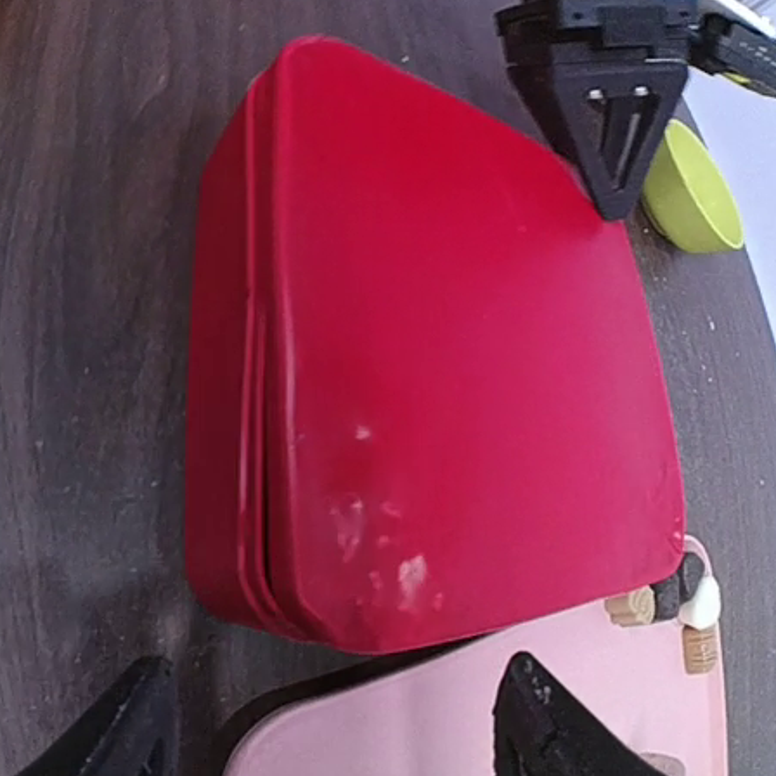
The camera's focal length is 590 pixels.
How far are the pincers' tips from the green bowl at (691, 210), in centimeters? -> 40.2cm
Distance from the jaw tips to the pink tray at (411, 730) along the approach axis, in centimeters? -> 5.8cm
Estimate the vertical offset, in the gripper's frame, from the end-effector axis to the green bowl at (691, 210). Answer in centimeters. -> 5.2cm up
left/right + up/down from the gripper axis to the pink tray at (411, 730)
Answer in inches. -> 1.2in to the right; 4.4in down
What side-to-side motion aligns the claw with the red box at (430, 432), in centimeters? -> 2.5cm to the right
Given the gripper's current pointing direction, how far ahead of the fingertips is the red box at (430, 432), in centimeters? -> 6.6cm
